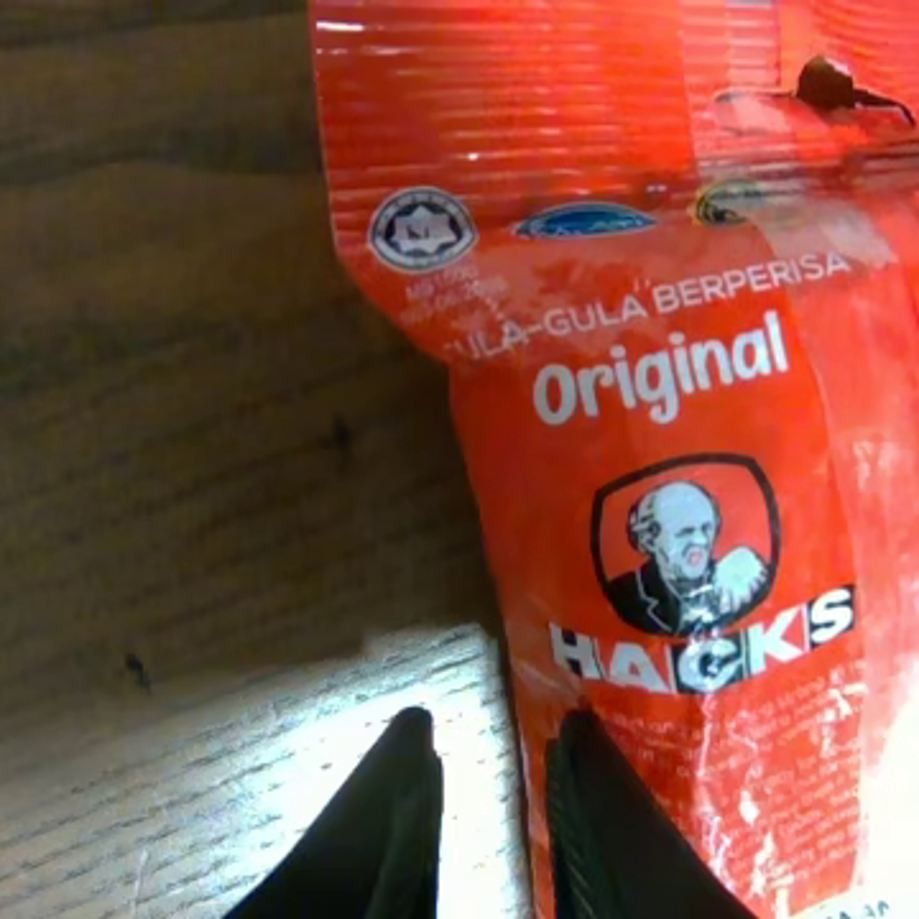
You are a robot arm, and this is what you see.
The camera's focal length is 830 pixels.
Which way is the packet seen at 805,254, left or right of the gripper jaws? Use a full sentence.
Answer: Relative to the end effector, the packet seen at 805,254 falls on the right.
How far forward until the jaws are level with the packet seen at 805,254, in m? Use a full sentence.
Answer: Depth-wise, along the approach, the packet seen at 805,254 lies in front of the fingers by 0.005 metres.
In the wrist cam, what up/down offset separates the end effector's pointing axis from the packet seen at 805,254, in m? Use a full sentence.
Answer: In the gripper frame, the vertical correction needed to align with the packet seen at 805,254 is 0.056 metres up.
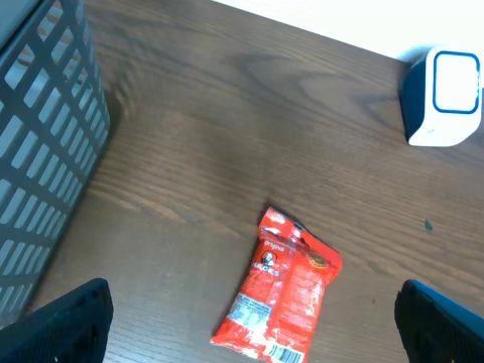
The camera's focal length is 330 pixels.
Which way is the narrow red stick packet seen at 267,327, left or right of the gripper jaws? Use a full sentence.
Answer: Relative to the end effector, the narrow red stick packet seen at 267,327 falls on the right.
How far forward until the jaws are level with the narrow red stick packet seen at 267,327, in m? Use a full sentence.
Answer: Depth-wise, along the approach, the narrow red stick packet seen at 267,327 lies in front of the fingers by 0.182 metres.
In the wrist cam, what up/down offset separates the end effector's pointing axis from the narrow red stick packet seen at 267,327, in m? Use a full sentence.
Answer: In the gripper frame, the vertical correction needed to align with the narrow red stick packet seen at 267,327 is 0.230 metres down.
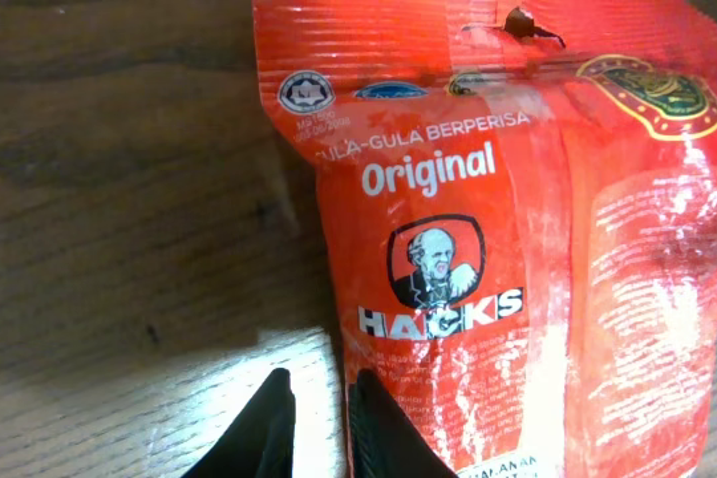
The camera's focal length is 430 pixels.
Which way is the packet seen at 510,128, left or right of the gripper jaws? Use a full sentence.
Answer: Relative to the end effector, the packet seen at 510,128 falls on the right.
How far forward until the jaws are level with the packet seen at 510,128, in m? Use a full sentence.
Answer: Depth-wise, along the approach, the packet seen at 510,128 lies in front of the fingers by 0.006 metres.
In the wrist cam, what up/down offset separates the end effector's pointing axis from the packet seen at 510,128, in m? Use a full sentence.
Answer: In the gripper frame, the vertical correction needed to align with the packet seen at 510,128 is 0.056 metres up.
